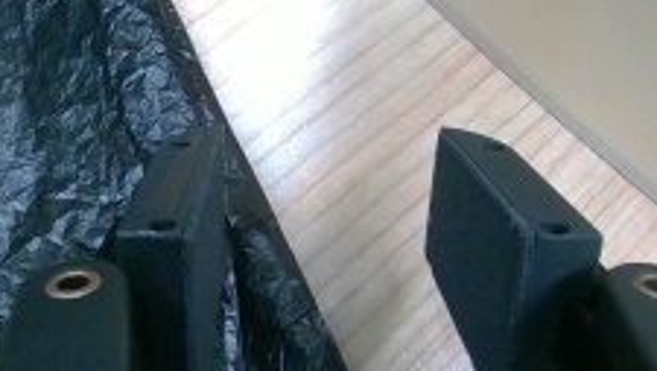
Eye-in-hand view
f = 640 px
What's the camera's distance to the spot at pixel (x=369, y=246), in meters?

0.126m

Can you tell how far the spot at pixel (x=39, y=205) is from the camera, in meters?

0.117m

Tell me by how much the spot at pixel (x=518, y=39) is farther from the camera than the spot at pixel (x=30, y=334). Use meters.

0.074m

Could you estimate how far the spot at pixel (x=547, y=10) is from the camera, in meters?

0.123m

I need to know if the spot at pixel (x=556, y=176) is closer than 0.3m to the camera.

yep

